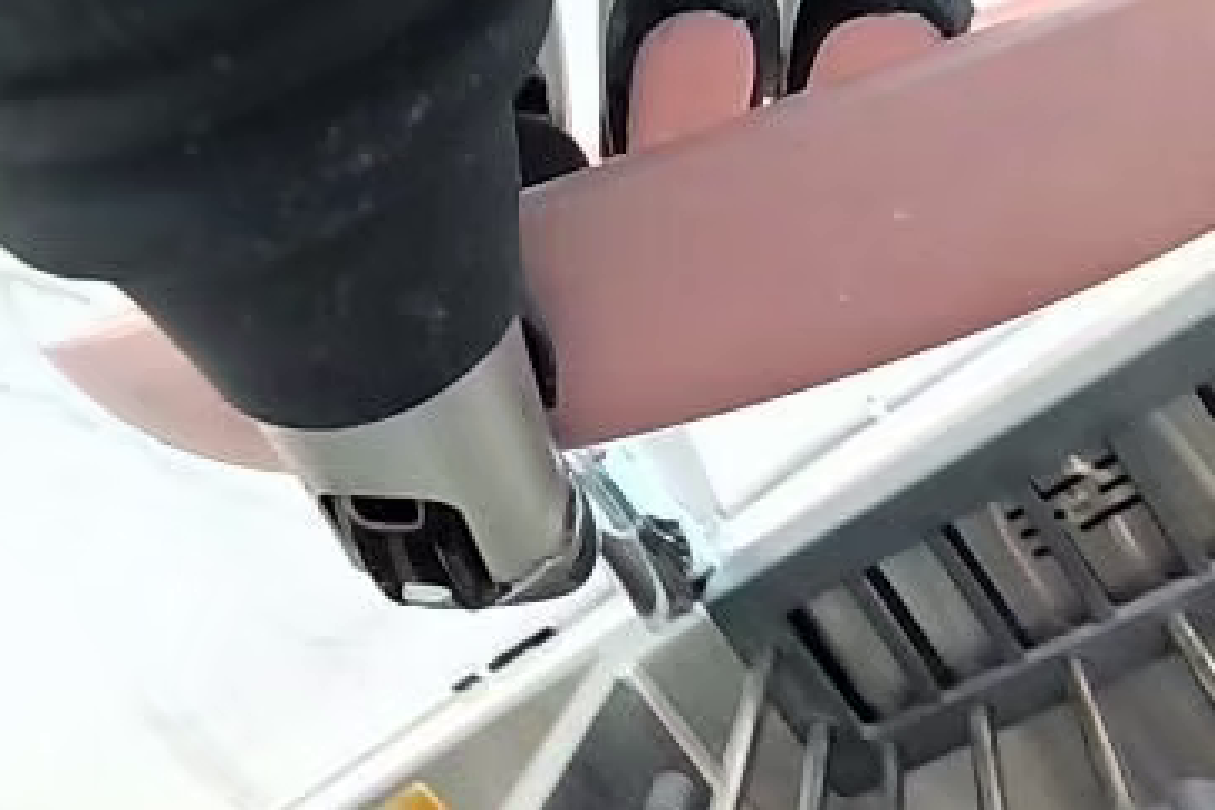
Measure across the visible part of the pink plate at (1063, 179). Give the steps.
Actual size ~ 2.5 cm
Edges: (1001, 11), (1101, 281)
Size in the image = sqrt((1101 - 1001)**2 + (281 - 11)**2) = 288 px
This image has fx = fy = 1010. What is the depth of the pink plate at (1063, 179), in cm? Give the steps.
Distance from the camera = focal length * actual size / size in the image = 1010 * 2.5 / 288 = 8.8 cm
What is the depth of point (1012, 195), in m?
0.085
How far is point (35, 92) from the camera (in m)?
0.062
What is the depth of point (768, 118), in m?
0.087
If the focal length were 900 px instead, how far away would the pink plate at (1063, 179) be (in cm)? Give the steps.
Distance from the camera = focal length * actual size / size in the image = 900 * 2.5 / 288 = 7.8 cm
